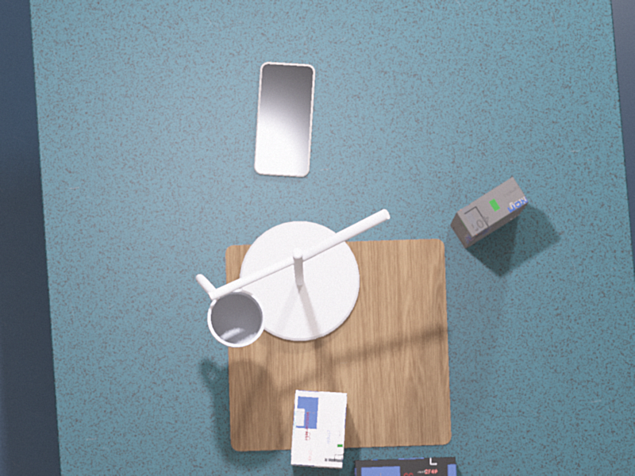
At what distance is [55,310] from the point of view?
3644mm

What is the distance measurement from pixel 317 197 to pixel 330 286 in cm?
12.3

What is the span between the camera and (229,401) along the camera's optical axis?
11.910 ft

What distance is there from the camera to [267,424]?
11.901 ft

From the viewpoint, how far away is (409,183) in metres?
3.661

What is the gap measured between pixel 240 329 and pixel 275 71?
43.1 cm

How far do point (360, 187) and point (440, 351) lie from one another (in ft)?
0.806

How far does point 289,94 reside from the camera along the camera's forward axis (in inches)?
144.23

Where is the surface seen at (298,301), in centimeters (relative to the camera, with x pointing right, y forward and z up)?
(-2.5, 362.9, -8.4)

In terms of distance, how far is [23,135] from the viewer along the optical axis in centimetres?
455.1

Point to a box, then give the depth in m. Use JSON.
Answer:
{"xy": [489, 213], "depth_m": 3.484}

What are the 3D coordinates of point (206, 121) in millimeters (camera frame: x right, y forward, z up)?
(-149, 3668, 157)

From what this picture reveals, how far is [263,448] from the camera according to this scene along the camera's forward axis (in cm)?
362.4

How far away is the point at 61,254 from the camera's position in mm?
3651

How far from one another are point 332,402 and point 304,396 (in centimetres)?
3.6
